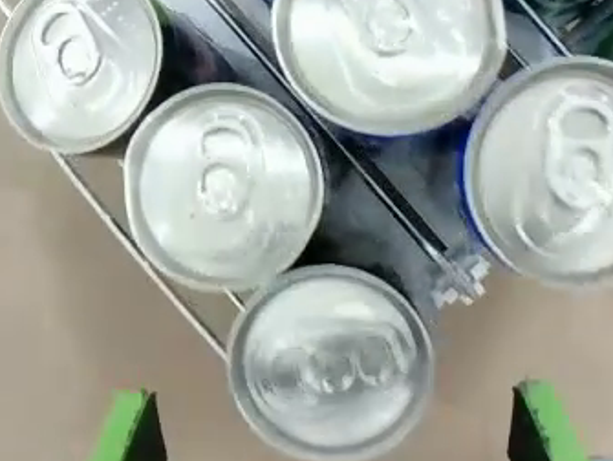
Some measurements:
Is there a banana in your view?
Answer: No
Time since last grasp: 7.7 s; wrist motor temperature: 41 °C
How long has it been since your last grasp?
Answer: It has been 7.7 seconds since my last grasp.
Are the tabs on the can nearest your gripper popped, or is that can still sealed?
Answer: Still sealed
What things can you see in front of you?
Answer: Drink cans, a metal rack, green-tipped gripper fingers
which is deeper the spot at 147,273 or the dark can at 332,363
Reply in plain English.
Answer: The spot at 147,273, it's more distant.
